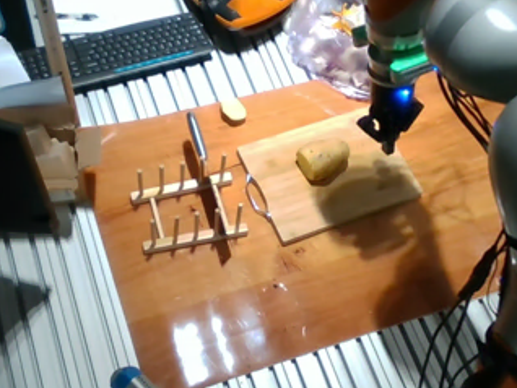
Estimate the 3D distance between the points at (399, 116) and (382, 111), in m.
0.042
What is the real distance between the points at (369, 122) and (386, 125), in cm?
4.1
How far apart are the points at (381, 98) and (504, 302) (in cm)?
43.0
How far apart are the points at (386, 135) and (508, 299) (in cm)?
44.2
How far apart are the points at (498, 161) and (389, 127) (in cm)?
47.3
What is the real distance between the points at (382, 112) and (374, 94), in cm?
3.6
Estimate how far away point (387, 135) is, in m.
1.301
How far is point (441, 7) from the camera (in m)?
0.941
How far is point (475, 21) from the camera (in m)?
0.902
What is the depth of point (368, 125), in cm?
126.0
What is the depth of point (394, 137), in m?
1.326
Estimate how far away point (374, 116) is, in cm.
126.1
